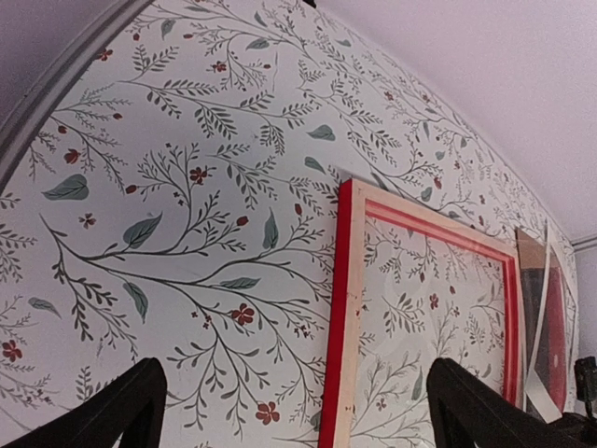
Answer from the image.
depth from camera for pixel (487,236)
I'd estimate 0.367 meters.
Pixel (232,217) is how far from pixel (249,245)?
0.024 meters or so.
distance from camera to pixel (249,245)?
I'd say 0.231 meters.
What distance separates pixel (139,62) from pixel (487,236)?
I get 0.439 meters.
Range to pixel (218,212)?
Pixel (218,212) sits about 0.227 meters away.
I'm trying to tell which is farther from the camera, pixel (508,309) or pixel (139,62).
Farther: pixel (508,309)
